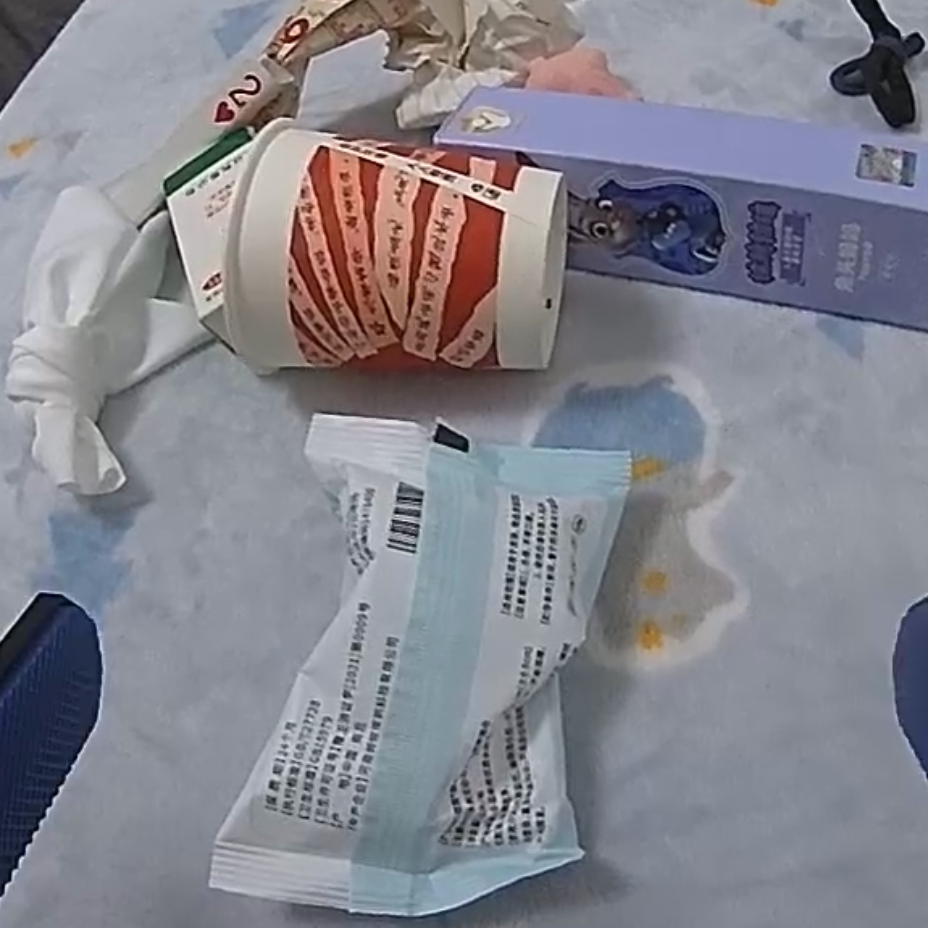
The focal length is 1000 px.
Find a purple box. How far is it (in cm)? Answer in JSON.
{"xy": [736, 225], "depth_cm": 26.8}
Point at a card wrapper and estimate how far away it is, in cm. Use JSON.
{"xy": [317, 31], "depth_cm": 33.4}
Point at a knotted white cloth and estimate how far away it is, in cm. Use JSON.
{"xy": [83, 338], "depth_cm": 28.2}
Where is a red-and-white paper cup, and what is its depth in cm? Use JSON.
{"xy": [405, 273], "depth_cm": 24.4}
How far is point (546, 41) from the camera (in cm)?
34.3
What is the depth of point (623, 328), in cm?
28.6
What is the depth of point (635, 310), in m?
0.290
